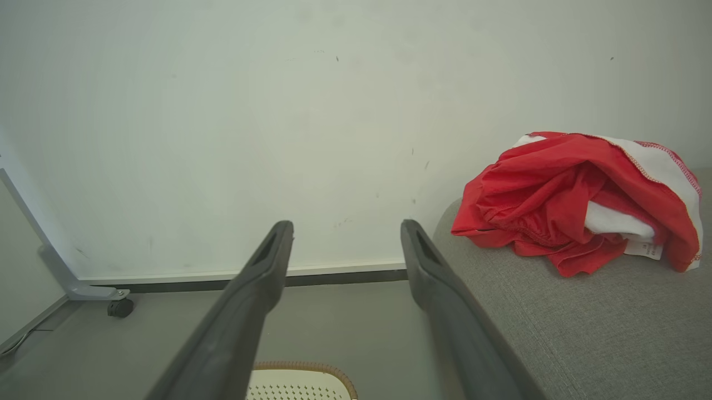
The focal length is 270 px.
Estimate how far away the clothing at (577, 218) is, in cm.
28.5
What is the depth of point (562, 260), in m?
0.288
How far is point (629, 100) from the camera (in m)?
0.524
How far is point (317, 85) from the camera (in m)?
0.550
